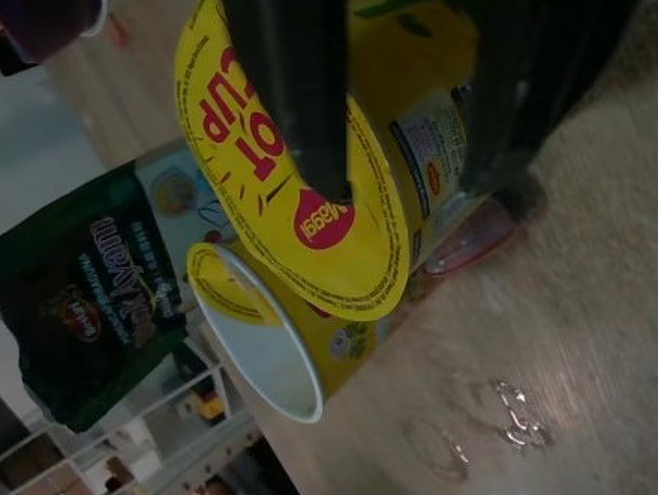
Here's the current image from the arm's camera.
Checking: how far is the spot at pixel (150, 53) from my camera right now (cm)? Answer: About 40.4 centimetres.
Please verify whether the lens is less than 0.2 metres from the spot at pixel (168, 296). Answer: no
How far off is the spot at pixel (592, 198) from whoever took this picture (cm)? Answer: It's about 19.6 centimetres away.
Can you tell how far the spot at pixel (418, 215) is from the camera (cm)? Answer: The camera is 13.5 centimetres from the spot at pixel (418, 215).
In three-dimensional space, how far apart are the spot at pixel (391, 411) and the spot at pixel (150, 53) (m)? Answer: Around 0.293 metres.
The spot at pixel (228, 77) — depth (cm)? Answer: Around 15.0 centimetres.
